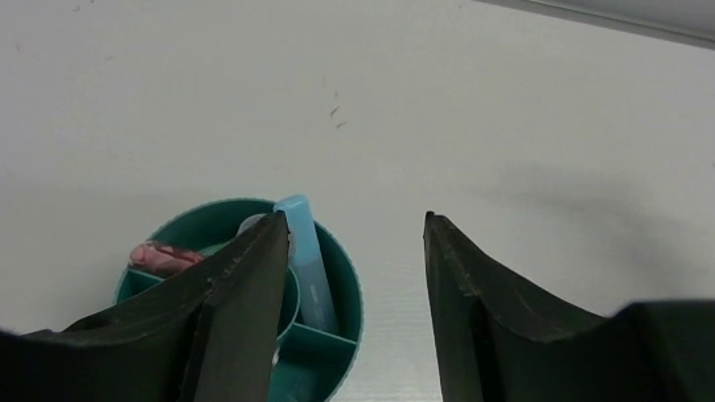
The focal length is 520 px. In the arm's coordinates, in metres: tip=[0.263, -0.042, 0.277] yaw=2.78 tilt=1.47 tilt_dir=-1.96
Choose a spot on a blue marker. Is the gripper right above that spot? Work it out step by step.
Blue marker: at (307, 258)
Where the gripper would land: (270, 396)
Offset right in the picture ≈ 0.006 m
Offset up in the picture ≈ 0.062 m
Picture right, in the arm's axes = (cos(yaw), sin(yaw)) = (cos(2.78), sin(2.78)) = (-0.935, 0.354)
Picture up, in the arm's axes = (-sin(yaw), cos(yaw)) = (-0.354, -0.935)
Move = offset right * picture right + offset up * picture up = 0.006 * (-0.935, 0.354) + 0.062 * (-0.354, -0.935) = (-0.028, -0.056) m
Goal = tip + move = (0.263, -0.042) + (-0.028, -0.056) = (0.235, -0.098) m
Length of the move = sqrt((-0.028)^2 + (-0.056)^2) = 0.063 m
Lined up (within 0.02 m)? 0.063 >= 0.02, so no
